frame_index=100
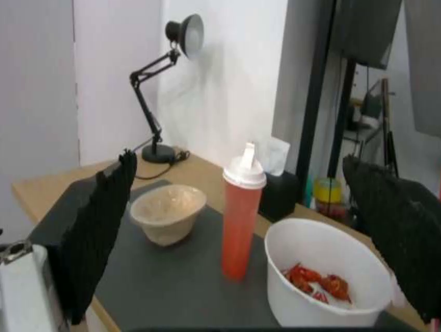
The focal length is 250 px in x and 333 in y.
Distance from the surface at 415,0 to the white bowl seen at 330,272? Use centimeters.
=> 164.4 cm
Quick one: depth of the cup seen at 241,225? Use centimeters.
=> 50.7 cm
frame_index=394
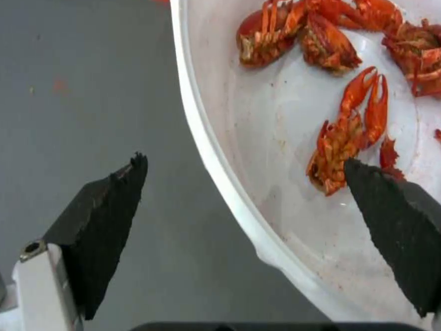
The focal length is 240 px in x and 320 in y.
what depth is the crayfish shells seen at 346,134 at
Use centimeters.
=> 15.4 cm
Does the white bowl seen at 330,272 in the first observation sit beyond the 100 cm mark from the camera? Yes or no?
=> No
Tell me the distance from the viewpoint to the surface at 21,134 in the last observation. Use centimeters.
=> 19.2 cm
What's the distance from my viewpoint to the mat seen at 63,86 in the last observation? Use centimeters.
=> 19.9 cm
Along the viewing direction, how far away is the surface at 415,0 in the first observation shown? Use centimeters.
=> 153.1 cm
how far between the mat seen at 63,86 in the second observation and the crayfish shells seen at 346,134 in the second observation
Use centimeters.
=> 21.7 cm
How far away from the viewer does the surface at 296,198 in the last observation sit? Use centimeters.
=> 17.3 cm
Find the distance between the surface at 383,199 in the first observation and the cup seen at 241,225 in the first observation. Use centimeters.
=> 42.1 cm
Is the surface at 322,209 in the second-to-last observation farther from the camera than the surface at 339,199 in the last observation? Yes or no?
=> Yes
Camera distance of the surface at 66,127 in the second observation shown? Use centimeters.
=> 19.1 cm
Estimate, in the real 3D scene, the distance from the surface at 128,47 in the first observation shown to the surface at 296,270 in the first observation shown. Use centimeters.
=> 114.4 cm
